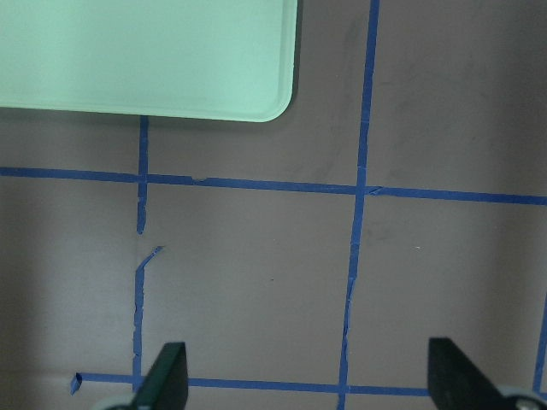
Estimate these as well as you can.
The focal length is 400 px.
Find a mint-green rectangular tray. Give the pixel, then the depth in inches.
(144, 52), 16.5 in
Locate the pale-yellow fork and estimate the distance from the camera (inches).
This photo doesn't show any pale-yellow fork.
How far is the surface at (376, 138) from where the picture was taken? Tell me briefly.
Estimated at 17.2 in.
